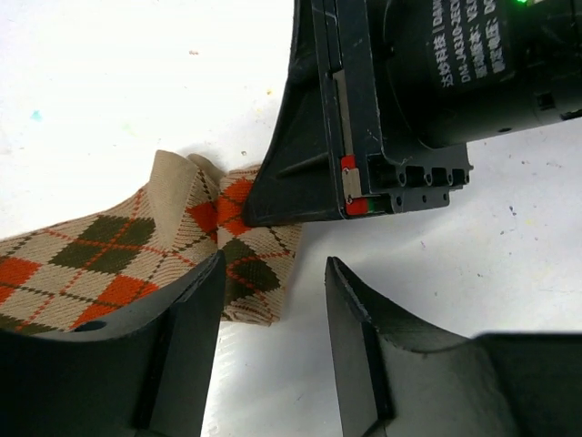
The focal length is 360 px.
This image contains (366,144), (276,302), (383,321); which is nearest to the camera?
(383,321)

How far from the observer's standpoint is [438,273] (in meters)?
0.212

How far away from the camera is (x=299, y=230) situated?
0.628ft

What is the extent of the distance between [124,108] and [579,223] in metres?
0.295

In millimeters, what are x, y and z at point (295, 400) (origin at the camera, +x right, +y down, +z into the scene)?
(3, 100, 197)

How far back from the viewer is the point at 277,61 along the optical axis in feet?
0.755

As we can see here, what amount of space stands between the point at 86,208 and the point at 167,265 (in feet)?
0.209

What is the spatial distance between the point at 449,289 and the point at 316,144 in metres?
0.127

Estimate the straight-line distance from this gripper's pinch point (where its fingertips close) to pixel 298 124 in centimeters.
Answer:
6.1

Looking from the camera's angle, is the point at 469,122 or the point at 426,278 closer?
the point at 469,122

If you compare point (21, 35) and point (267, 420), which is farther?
point (21, 35)

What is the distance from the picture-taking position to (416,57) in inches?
4.11

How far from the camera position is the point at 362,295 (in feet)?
0.324

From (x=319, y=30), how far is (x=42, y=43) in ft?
0.667

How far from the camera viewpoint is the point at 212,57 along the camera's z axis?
22.9 centimetres

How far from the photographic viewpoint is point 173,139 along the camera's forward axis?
21.8 cm

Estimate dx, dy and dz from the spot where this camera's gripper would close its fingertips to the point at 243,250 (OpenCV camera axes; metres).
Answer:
(-0.018, -0.002, 0.037)

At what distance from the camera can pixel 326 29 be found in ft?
0.395

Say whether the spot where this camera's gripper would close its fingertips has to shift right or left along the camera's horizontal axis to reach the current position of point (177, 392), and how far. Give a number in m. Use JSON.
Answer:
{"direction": "left", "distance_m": 0.022}

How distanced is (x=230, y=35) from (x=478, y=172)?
18.3cm

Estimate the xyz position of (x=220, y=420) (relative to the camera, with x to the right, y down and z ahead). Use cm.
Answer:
(-3.8, 10.9, 19.3)

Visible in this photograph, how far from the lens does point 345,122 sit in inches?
4.62

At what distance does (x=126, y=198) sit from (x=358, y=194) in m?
0.154

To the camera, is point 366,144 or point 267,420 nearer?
point 366,144

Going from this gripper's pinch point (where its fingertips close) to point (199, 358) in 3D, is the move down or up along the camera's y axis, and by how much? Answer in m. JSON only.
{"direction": "down", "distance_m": 0.024}

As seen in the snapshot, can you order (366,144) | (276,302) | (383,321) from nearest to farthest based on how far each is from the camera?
1. (383,321)
2. (366,144)
3. (276,302)

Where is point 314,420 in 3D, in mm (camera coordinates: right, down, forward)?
(14, 110, 195)
